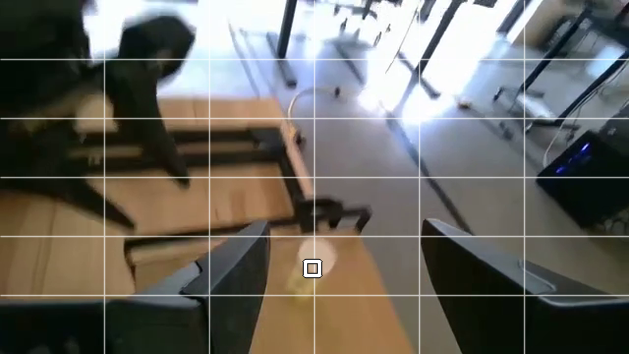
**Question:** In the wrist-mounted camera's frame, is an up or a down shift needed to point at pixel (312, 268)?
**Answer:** down

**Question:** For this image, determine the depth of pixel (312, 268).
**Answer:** 21.4 centimeters

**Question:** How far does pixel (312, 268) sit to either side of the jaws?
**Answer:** left 1.6 centimeters

